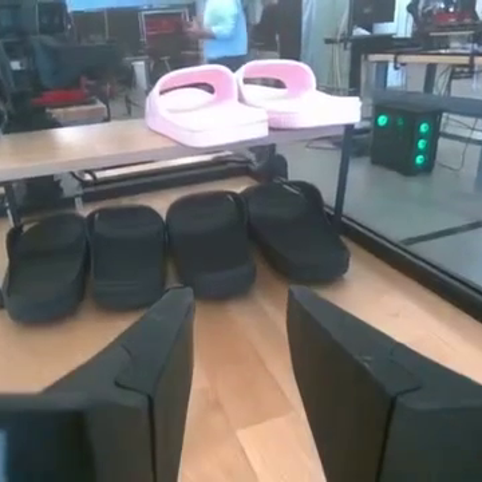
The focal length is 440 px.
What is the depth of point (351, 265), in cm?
48.7
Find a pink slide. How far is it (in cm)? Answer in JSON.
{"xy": [205, 119], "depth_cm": 42.2}
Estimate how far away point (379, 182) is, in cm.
305.5
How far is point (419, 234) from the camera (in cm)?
228.7
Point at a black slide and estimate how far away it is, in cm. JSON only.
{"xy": [208, 218], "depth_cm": 54.2}
